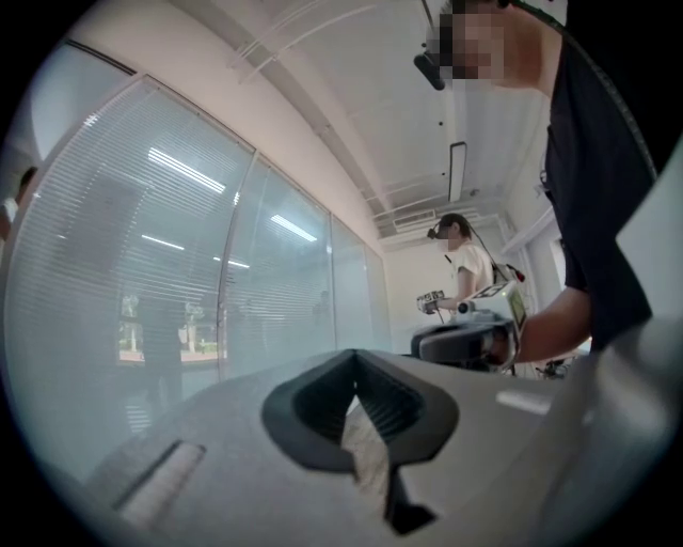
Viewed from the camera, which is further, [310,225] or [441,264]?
[441,264]

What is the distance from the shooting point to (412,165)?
7.213ft

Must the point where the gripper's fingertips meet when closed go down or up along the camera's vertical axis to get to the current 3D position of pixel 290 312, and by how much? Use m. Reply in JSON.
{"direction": "down", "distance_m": 0.227}

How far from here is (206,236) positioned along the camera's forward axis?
0.642 metres

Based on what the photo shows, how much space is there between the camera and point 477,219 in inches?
96.14

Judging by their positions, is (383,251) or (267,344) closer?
(267,344)

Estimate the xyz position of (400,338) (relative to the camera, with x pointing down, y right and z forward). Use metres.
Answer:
(1.249, 1.040, 2.786)

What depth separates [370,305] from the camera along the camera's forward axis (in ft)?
7.412

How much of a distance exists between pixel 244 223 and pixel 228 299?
1.477 feet

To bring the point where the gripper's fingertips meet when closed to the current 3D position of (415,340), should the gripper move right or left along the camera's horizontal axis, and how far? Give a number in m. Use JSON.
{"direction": "right", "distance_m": 0.067}

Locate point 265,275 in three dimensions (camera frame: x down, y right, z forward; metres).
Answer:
(0.023, -0.488, 0.925)

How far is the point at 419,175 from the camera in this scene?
237.8cm

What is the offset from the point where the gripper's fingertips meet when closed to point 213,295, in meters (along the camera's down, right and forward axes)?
(0.062, -0.633, 0.530)

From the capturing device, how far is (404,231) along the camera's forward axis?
3.022 meters

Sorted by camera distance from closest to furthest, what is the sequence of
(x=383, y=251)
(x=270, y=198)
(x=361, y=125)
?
(x=270, y=198)
(x=361, y=125)
(x=383, y=251)

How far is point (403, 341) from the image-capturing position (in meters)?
2.742

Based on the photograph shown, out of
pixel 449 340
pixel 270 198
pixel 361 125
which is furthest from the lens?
pixel 361 125

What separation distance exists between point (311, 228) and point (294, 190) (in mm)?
364

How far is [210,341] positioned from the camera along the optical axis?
0.582 metres

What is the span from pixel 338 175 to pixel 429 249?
7.286 feet

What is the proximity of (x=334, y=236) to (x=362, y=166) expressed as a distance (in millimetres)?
1402

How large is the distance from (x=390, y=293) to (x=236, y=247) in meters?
2.841

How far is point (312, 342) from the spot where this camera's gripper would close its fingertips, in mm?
1187

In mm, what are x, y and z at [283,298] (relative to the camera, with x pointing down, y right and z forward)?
(180, -405, 1011)

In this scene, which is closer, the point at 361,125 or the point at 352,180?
the point at 361,125

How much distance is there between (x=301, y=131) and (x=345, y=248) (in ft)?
4.993

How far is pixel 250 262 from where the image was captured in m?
0.846
